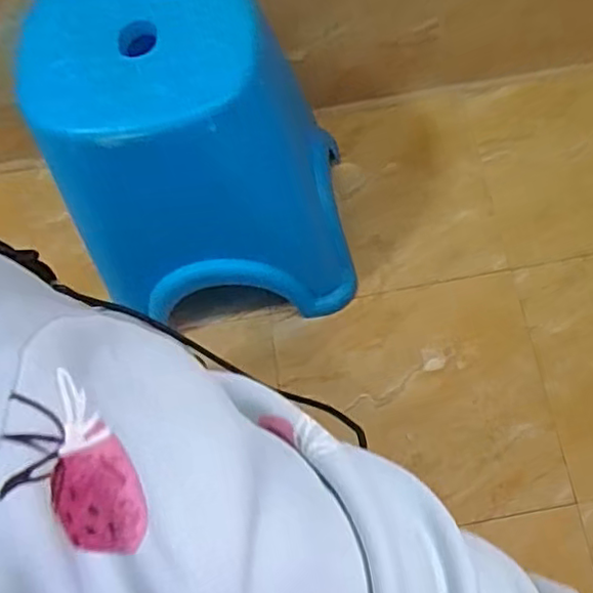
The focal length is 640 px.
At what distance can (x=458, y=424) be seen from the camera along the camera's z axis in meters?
0.684

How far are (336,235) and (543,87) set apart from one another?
40.5cm

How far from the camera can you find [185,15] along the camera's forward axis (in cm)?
69.6

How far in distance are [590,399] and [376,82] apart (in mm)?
552

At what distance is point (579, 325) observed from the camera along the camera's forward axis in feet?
2.365

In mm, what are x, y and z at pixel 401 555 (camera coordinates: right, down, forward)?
(31, 78, 179)

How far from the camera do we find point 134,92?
0.662m

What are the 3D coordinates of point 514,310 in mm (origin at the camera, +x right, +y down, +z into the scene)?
(264, 17, 751)

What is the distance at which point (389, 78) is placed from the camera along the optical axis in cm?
97.0

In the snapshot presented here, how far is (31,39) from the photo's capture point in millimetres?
715

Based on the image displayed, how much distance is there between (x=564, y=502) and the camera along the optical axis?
1.995 ft

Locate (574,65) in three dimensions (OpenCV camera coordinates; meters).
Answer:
(0.404, -0.328, 0.943)

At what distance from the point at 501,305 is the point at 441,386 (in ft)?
0.428

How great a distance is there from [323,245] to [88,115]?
0.892 ft

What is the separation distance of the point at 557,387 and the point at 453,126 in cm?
42.2

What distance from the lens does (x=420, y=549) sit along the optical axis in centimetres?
18.5

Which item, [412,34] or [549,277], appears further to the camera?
[412,34]

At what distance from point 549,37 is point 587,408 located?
0.543 m

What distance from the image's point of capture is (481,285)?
2.571 feet
